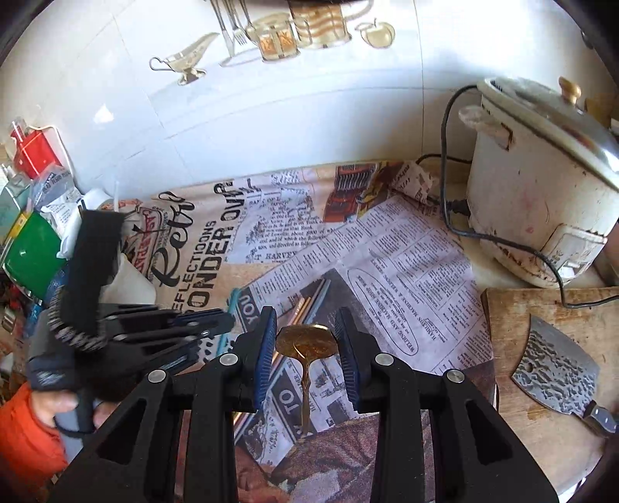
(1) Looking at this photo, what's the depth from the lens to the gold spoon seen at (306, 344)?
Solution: 112 millimeters.
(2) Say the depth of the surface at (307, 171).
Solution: 371 millimeters.
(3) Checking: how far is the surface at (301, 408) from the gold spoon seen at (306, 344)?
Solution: 152 millimeters.
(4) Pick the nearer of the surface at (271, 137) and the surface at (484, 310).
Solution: The surface at (484, 310).
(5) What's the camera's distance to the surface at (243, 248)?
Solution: 370 millimeters.
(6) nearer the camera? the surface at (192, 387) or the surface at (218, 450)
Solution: The surface at (218, 450).
